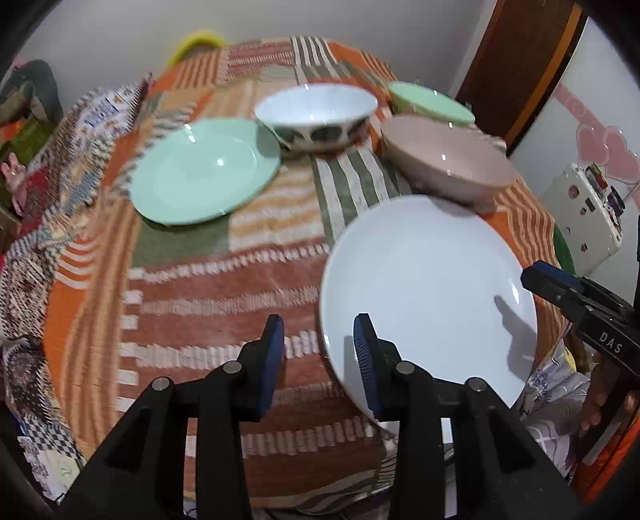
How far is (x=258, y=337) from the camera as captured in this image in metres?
0.17

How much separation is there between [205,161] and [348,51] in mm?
604

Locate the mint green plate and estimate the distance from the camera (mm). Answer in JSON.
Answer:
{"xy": [204, 170], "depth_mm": 253}

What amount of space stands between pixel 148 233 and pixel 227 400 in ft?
0.72

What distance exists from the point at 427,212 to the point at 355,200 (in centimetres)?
6.6

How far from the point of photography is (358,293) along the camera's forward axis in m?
0.16

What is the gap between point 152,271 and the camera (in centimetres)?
18.6

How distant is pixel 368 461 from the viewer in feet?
0.39

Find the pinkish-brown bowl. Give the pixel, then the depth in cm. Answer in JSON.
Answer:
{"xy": [448, 160], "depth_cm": 26.3}

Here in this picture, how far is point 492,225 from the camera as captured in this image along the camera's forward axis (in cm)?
21.6

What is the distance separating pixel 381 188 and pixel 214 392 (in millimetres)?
211

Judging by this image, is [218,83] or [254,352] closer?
[254,352]

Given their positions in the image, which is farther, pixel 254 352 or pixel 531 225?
pixel 531 225

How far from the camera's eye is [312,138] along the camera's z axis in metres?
0.23

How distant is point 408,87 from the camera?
0.33m

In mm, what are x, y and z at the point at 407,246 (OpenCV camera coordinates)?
(68, -10, 184)

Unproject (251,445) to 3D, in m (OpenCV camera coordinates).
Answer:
(-0.045, 0.120, 0.120)

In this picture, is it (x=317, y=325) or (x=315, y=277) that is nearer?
(x=317, y=325)

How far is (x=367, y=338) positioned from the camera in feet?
0.32
